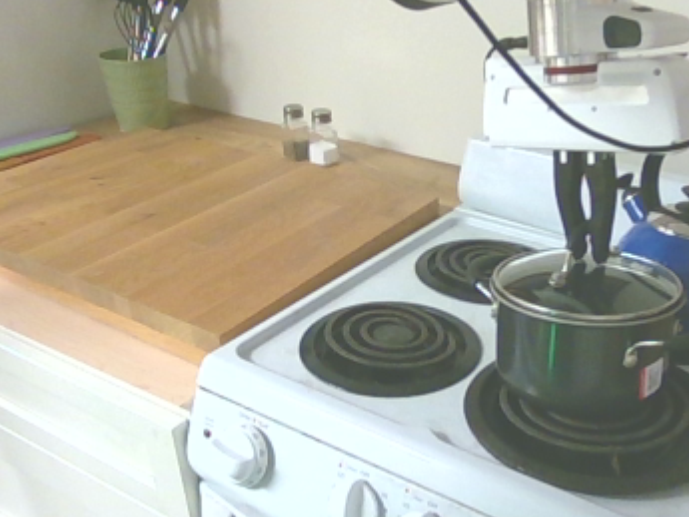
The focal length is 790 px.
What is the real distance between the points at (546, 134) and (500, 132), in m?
0.052
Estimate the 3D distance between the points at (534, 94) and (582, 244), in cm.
13.7
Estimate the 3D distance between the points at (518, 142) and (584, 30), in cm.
12.8
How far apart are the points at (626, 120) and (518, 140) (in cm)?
11.2
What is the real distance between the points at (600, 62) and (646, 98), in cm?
4.6
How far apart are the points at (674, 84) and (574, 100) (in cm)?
9.3
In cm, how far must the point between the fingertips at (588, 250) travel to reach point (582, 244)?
0.8
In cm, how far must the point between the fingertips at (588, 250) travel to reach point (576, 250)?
1.2
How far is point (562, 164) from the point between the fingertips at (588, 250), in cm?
8.0
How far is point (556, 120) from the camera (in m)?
0.669
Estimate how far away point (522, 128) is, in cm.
69.7
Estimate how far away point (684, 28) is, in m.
0.594
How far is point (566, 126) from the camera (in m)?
0.663
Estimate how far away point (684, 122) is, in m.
0.591
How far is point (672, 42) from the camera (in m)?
0.587
